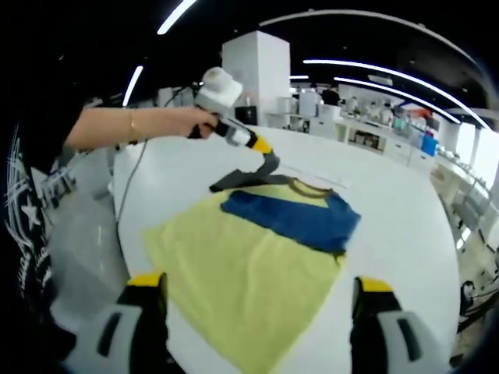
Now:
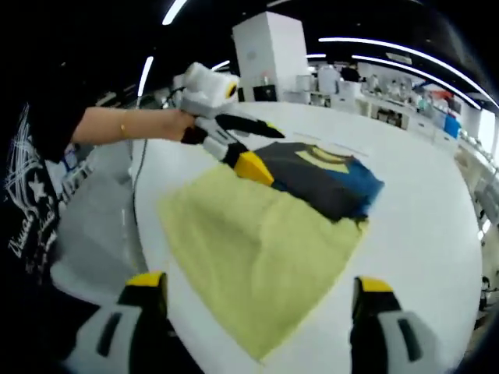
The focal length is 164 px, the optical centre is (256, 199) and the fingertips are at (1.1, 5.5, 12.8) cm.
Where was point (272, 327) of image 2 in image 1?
[265, 352]
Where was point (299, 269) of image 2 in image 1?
[286, 302]
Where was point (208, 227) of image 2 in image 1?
[196, 262]
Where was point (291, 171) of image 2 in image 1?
[274, 207]
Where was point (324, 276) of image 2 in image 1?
[308, 308]
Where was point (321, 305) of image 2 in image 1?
[308, 332]
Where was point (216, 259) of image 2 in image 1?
[206, 292]
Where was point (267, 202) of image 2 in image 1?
[252, 239]
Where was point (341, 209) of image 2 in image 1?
[321, 245]
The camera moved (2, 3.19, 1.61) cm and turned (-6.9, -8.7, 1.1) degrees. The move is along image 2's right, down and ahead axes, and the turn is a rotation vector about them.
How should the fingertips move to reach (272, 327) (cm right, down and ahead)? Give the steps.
Same point in image 1: (265, 352)
Lens distortion: significant, but it mostly cancels in the depth
Without the rotation = (265, 352) rotated by (6.9, 8.7, -1.1) degrees = (291, 321)
Shift in x = 291 - 272 = 19 px
Pixels from centre = 291 - 256 = 35 px
Depth = (focal length · move right - pixels from centre · move ahead) / shift = (164 · 2 - 35 · 1.61) / 19 = (328 - 56.35) / 19 = 271.65 / 19 = 14.3 cm
Right of the camera ≈ 1.8 cm
Down from the camera ≈ 14.4 cm
From the fingertips = (right, down, depth) - fingertips = (1.8, 14.4, 14.3) - (1.1, 5.5, 12.8) = (0.7, 8.9, 1.5) cm
Between the fingers? no
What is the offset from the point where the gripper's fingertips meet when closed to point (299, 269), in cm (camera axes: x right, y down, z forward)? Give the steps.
Same point in image 1: (286, 302)
Lens distortion: significant, but it mostly cancels in the depth
Without the rotation = (286, 302) rotated by (6.9, 8.7, -1.1) degrees = (312, 279)
Shift in x = 312 - 299 = 13 px
Pixels from centre = 312 - 256 = 56 px
Depth = (focal length · move right - pixels from centre · move ahead) / shift = (164 · 2 - 56 · 1.61) / 13 = (328 - 90.16) / 13 = 237.84 / 13 = 18.3 cm
Right of the camera ≈ 5.2 cm
Down from the camera ≈ 8.6 cm
From the fingertips = (right, down, depth) - fingertips = (5.2, 8.6, 18.3) - (1.1, 5.5, 12.8) = (4.1, 3.1, 5.5) cm
Between the fingers? no
